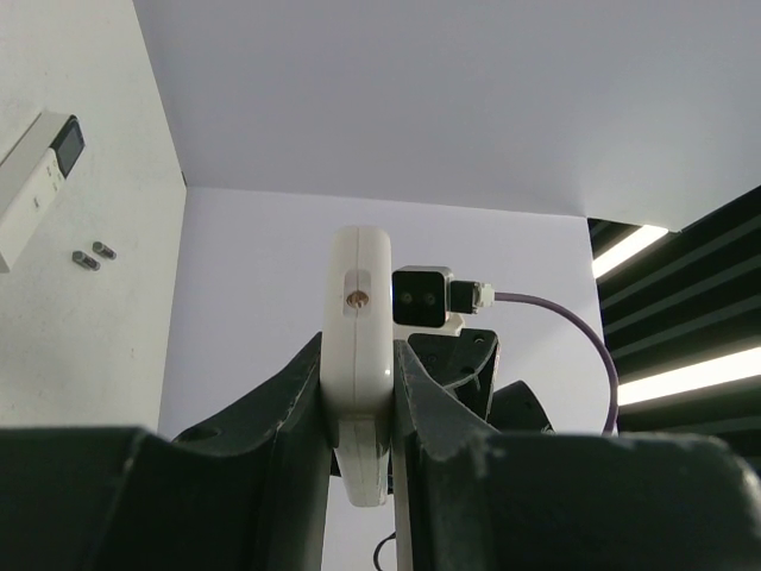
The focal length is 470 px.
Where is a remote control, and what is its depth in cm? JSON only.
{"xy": [358, 321], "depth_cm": 11.3}
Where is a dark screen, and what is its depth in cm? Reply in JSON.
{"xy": [70, 143], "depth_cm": 35.6}
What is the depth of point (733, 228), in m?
1.775
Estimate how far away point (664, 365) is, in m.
2.030
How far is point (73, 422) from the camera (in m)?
0.436
